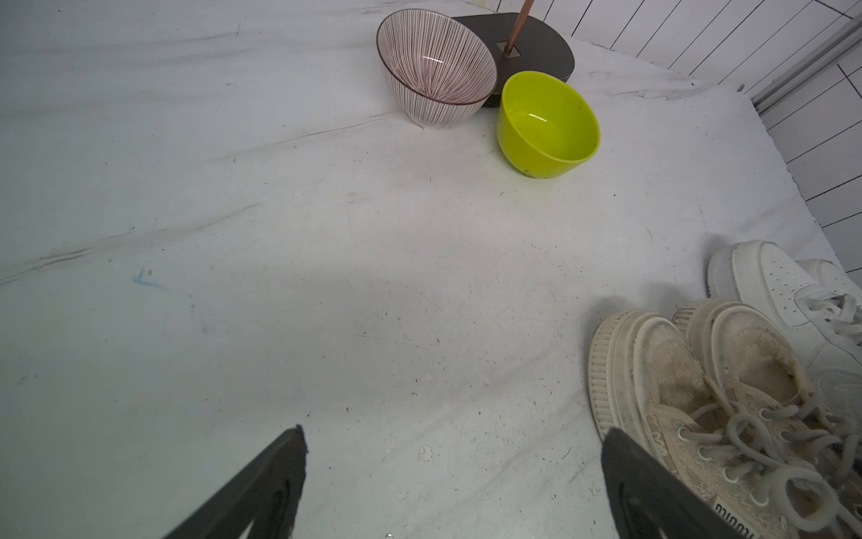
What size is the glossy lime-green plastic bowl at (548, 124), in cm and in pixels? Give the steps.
True size ≈ 11.3 cm
Edges: (515, 73), (569, 170)
Size in the image = √((569 - 515)² + (170 - 73)²) = 111 px
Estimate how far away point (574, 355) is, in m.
0.27
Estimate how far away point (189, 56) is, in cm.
26.1
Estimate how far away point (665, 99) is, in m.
0.49
